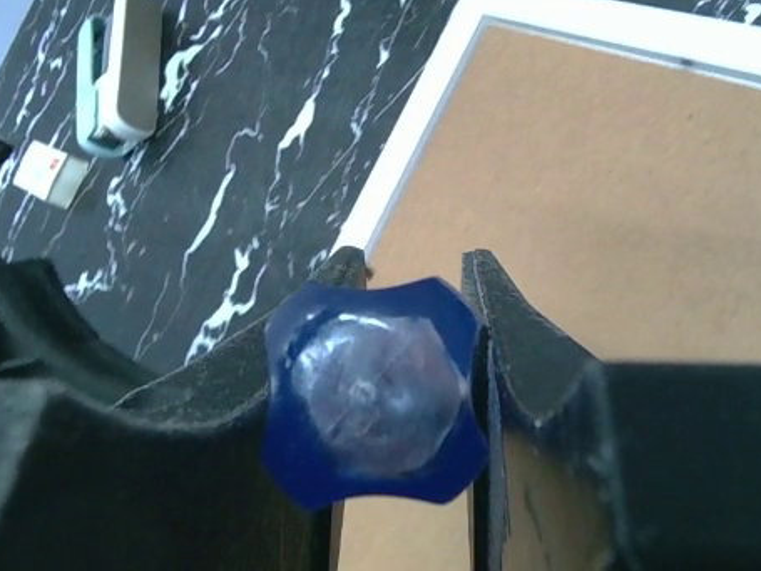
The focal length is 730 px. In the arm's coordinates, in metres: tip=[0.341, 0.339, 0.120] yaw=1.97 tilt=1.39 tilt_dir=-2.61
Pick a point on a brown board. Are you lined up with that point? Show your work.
Brown board: pixel (726, 221)
Going straight down, the gripper lands at: (596, 350)
Error right in the picture: about 0.044 m
Error up in the picture: about 0.031 m
Picture right, in the arm's axes = (cos(yaw), sin(yaw)) = (cos(1.97), sin(1.97)) = (-0.389, 0.921)
Picture up, in the arm's axes = (-sin(yaw), cos(yaw)) = (-0.921, -0.389)
Move = error right * picture right + error up * picture up = 0.044 * (-0.389, 0.921) + 0.031 * (-0.921, -0.389) = (-0.046, 0.028) m
New position = tip + move = (0.341, 0.339) + (-0.046, 0.028) = (0.295, 0.367) m
Distance to move = sqrt((-0.046)^2 + 0.028^2) = 0.054 m
Lined up (within 0.02 m)? 0.054 >= 0.02, so no
